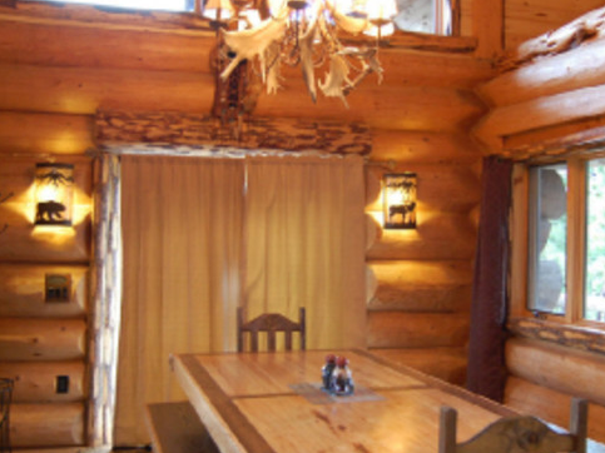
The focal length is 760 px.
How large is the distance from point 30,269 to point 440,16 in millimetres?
3755

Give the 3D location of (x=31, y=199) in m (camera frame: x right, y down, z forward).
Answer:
(-1.94, -0.19, 5.49)

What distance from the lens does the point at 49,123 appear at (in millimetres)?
5542

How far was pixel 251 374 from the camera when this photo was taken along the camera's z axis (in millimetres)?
4020

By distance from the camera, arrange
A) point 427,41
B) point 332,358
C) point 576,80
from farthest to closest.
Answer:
point 427,41 > point 576,80 > point 332,358

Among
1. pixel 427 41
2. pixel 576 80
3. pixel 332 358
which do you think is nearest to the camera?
pixel 332 358

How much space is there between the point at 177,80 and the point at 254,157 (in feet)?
2.74

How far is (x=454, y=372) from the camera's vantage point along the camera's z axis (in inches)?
249

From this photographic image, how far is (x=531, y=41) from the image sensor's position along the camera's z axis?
5.48m

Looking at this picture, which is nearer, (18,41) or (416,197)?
(18,41)

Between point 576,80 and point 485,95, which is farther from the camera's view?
point 485,95

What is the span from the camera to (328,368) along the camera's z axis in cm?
364

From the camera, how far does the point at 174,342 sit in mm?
5779

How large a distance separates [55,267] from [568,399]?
148 inches

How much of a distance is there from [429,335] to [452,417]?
163 inches

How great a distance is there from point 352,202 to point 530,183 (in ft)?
4.58

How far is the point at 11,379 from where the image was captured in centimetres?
542

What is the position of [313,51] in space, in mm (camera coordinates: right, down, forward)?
(52, -799, 3459)

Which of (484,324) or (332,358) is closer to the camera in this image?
(332,358)

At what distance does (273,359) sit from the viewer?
449 centimetres

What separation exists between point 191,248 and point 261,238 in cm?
56

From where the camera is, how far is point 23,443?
546 centimetres

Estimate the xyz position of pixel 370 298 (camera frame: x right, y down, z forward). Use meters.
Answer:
(0.55, 0.59, 6.16)
